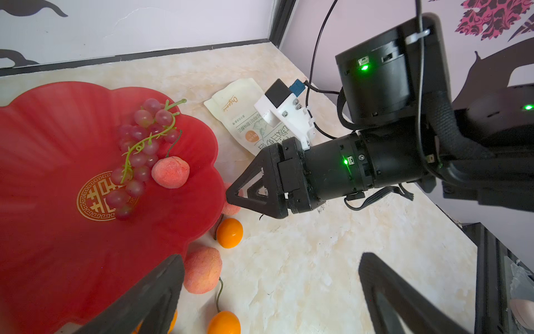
Which side of the peach located at (170,172) do I nudge, left or right, so it ends up closer to the middle of the image?
=> left
If the printed paper packet located at (245,115) and the peach located at (170,172) were towed in a line straight toward the camera, would the printed paper packet located at (245,115) be in front?
=> no
From the camera's view, does the peach located at (170,172) add to the count of things on the gripper's left side?
=> yes
Which is nearer to bumping into the top border of the picture: the orange located at (229,232) or the peach located at (170,172)?
=> the peach
If a horizontal line sweeps down the photo from its top edge, which would it touch first, the orange located at (229,232) or the printed paper packet located at (245,115)?
=> the printed paper packet
When handing tools across in bottom-to-top image order, which of the peach located at (170,172) or the printed paper packet located at (245,115) passes over last?
=> the printed paper packet
